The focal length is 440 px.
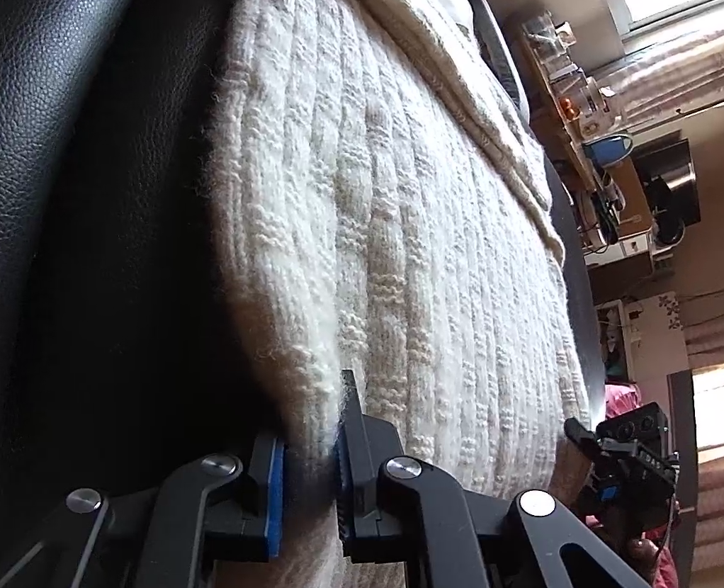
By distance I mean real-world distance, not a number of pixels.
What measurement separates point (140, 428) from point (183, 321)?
0.034 m

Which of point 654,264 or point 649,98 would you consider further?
point 654,264

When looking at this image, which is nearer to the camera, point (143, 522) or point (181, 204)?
point (143, 522)

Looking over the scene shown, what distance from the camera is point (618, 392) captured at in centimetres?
145.2

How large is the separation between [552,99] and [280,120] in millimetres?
1258

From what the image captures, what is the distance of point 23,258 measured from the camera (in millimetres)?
88

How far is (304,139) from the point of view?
15.3 cm

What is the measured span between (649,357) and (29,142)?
3.056 meters

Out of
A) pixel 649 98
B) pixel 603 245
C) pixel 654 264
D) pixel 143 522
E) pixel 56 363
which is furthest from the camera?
pixel 654 264

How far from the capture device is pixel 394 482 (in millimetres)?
84

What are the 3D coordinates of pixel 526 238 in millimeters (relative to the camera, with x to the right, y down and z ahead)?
(141, -45, 350)

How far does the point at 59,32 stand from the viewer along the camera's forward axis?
0.317 ft

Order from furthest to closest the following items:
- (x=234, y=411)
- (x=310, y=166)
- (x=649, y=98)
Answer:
(x=649, y=98)
(x=310, y=166)
(x=234, y=411)

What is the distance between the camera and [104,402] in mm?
99

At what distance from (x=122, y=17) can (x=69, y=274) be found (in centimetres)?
10.5

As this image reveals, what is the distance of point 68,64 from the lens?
101 millimetres

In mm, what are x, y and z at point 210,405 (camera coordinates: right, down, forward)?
(-43, 33, 119)

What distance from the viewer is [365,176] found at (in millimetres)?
175

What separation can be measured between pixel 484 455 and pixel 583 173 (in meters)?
1.428

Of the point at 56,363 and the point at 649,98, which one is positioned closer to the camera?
the point at 56,363

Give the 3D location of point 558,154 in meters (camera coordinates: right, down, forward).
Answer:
(0.720, -0.483, 1.398)

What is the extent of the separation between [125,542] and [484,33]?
110.4cm

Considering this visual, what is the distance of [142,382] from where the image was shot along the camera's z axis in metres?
0.108
